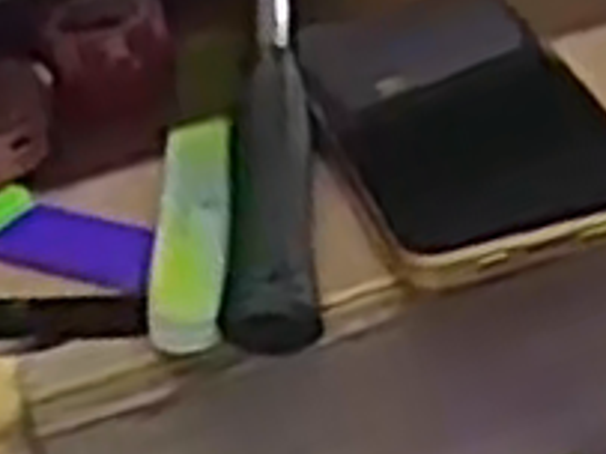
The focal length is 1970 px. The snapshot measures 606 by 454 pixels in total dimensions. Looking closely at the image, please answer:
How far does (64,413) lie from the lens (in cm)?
47.7

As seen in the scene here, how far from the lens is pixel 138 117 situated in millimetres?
570

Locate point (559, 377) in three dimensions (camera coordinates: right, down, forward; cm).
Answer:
(7.1, 4.2, 54.5)

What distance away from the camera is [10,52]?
0.585 m

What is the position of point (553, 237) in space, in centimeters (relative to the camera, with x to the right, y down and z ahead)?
(6.3, 0.3, 49.5)

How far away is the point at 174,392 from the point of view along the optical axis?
0.480m

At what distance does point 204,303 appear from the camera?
0.474 metres

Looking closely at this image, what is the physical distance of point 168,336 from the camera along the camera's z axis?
0.472m

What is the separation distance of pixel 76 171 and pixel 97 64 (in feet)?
0.148

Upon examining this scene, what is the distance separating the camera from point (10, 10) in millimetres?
601

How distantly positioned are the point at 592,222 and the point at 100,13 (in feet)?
0.589

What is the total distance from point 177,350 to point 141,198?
78 mm

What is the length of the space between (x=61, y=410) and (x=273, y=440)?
0.204 feet

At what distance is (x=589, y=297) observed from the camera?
1.746ft

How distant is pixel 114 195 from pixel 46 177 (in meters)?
0.022

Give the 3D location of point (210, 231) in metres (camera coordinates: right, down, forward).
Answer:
(-0.024, 0.001, 0.505)

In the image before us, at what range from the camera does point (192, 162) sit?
542mm
